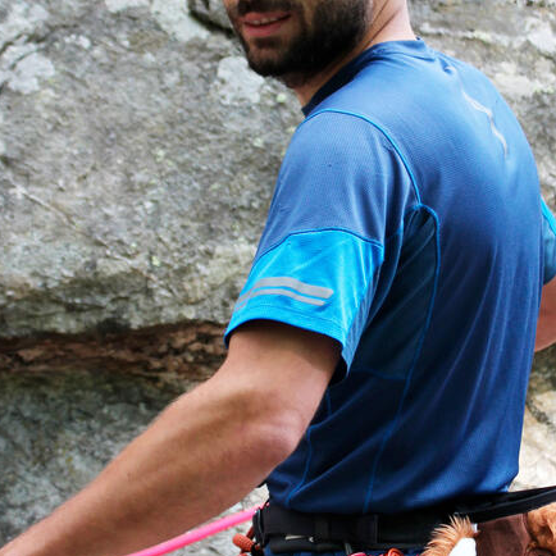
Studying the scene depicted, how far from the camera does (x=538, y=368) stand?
10.4ft

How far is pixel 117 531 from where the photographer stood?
119 centimetres

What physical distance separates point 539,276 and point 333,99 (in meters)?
0.44

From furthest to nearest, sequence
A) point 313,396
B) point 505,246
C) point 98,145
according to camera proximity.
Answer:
1. point 98,145
2. point 505,246
3. point 313,396

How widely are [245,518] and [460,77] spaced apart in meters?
1.21

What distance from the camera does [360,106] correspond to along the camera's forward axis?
4.21 feet

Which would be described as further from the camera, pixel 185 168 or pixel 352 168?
pixel 185 168

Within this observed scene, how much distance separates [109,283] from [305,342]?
5.10ft

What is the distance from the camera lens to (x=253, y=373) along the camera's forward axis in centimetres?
114

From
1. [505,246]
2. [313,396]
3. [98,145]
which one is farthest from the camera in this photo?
[98,145]

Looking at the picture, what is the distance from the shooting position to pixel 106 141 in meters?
2.66

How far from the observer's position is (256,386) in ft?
3.72

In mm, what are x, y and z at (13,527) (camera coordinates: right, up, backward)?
(-656, -621, -2668)

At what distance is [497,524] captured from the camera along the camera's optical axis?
140cm

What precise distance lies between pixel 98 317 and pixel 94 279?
0.33ft

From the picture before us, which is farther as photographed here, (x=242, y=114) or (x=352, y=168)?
(x=242, y=114)

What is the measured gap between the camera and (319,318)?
44.6 inches

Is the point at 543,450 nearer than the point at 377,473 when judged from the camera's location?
No

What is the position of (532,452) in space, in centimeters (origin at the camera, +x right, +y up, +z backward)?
(75, -51, -304)

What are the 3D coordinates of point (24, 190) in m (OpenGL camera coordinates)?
(-0.61, 0.21, -2.60)

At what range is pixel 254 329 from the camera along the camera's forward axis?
1160mm

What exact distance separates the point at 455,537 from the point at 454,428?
5.6 inches

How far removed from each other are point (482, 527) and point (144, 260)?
4.72ft
